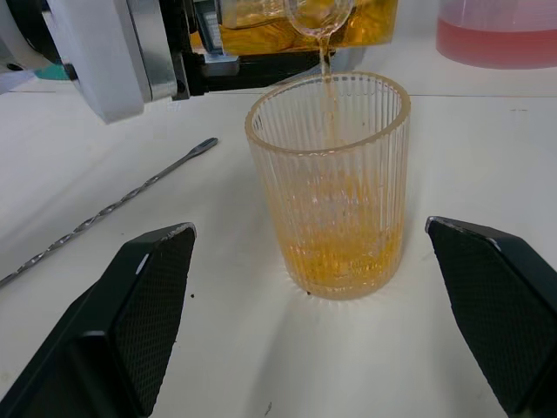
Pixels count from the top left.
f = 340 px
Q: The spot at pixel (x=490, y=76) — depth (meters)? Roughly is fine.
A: 0.31 meters
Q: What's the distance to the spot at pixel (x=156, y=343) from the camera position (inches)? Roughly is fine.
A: 3 inches
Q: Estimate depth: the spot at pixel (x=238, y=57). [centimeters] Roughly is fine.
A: 17 centimeters
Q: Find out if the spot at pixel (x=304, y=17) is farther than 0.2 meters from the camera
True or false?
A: False
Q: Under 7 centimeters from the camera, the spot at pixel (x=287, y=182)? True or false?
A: False
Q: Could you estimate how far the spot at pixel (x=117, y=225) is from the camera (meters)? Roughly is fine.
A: 0.26 meters
